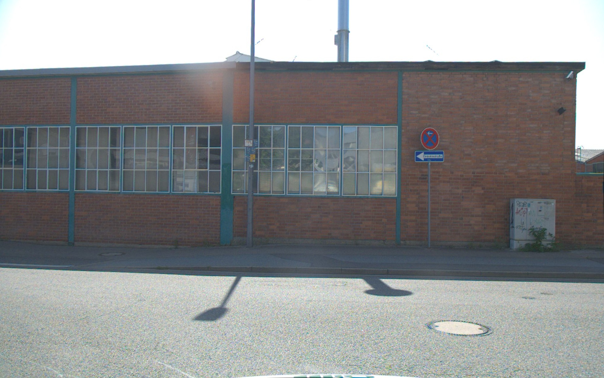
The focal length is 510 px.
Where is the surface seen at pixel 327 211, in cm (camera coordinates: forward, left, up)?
(1486, -59, -70)

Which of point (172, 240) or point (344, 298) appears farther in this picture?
point (172, 240)

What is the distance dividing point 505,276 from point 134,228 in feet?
35.2

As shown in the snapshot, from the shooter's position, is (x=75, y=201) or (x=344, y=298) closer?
(x=344, y=298)

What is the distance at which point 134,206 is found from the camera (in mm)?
15624

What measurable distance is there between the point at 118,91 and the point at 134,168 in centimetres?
233

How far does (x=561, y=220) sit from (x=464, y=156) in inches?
128

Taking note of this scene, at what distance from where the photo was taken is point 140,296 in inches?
320

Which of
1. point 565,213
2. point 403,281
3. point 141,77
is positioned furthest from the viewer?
point 141,77

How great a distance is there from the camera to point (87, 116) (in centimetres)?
1599

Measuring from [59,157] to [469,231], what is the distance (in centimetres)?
1299

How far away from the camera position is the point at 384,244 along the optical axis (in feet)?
48.5

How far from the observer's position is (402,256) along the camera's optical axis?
42.3 feet

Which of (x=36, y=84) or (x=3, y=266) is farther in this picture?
(x=36, y=84)

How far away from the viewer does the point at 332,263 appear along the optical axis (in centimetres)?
1174

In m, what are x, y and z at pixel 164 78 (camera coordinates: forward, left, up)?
(15.45, 4.32, 3.11)

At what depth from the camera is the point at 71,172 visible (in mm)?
16090

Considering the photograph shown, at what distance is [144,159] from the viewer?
15894mm

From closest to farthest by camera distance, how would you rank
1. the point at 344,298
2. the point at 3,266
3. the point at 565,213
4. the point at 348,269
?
the point at 344,298, the point at 348,269, the point at 3,266, the point at 565,213

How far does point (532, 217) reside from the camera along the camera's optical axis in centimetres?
1414

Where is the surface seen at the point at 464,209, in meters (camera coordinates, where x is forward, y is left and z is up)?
(14.67, -4.55, -0.64)

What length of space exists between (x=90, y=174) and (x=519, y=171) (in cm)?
1314

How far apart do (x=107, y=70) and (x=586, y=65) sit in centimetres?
1414
